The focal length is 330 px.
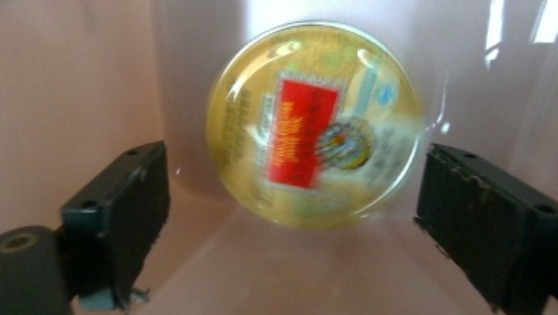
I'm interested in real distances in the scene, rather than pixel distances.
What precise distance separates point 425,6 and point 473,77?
1.19 inches

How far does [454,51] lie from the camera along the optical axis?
11.6 centimetres

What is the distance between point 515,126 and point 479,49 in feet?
0.107

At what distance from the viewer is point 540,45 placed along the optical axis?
112mm

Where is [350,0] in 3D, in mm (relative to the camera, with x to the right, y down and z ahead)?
(24, -53, 112)

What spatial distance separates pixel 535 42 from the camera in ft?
0.368

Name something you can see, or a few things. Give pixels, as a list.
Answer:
- pink wall (52, 55)
- red label (298, 133)

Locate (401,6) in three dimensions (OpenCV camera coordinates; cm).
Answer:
(4.1, -5.1, 11.2)

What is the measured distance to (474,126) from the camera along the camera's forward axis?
4.98 inches

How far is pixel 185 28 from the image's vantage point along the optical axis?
0.123m

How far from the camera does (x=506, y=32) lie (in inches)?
4.40

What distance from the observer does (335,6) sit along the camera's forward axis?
11.4 cm

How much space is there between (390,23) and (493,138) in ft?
0.192

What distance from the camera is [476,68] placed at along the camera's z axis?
0.118 metres

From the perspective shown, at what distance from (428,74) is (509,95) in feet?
0.096
